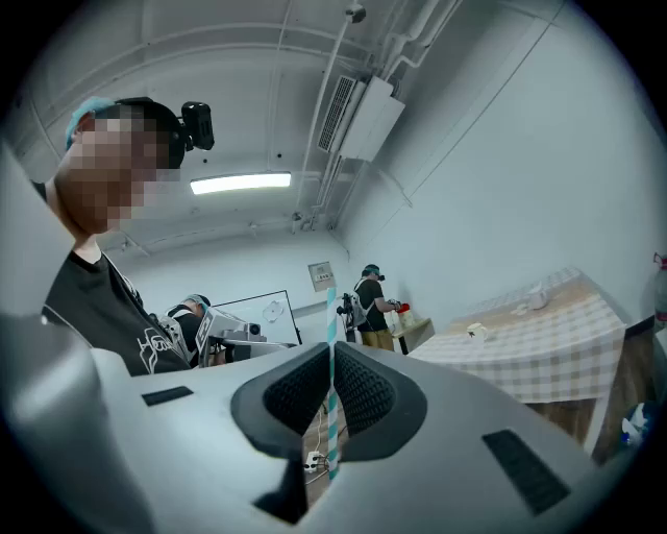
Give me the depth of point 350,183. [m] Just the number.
2.638
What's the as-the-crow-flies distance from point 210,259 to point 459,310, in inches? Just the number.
152.8
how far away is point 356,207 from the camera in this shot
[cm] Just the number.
272.4
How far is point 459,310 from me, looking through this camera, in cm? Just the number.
140.8
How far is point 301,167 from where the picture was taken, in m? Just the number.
2.234
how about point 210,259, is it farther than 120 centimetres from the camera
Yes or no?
yes
